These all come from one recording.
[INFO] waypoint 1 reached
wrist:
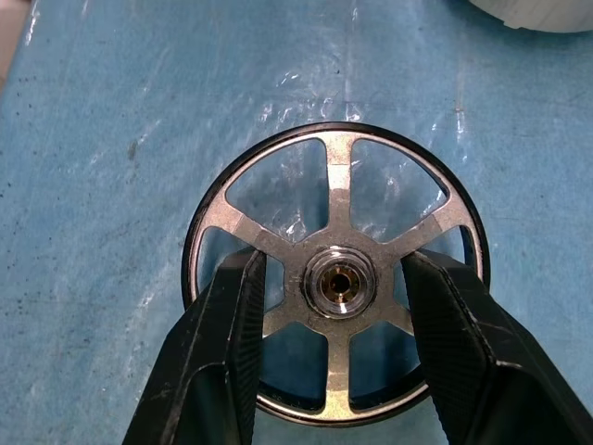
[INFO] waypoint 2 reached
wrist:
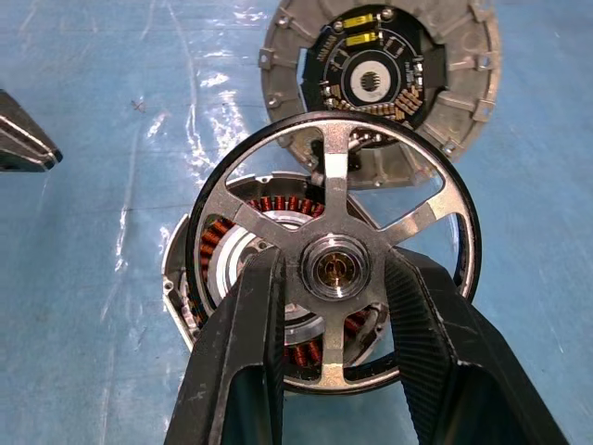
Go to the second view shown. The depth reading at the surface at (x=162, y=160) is 20.6cm.
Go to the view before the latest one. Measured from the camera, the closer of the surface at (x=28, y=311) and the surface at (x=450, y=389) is the surface at (x=450, y=389).
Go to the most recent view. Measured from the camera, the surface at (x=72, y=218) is 18.4cm away.
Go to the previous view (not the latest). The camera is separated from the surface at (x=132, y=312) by 11.2cm.
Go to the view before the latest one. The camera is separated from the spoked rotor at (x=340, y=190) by 9.5cm.
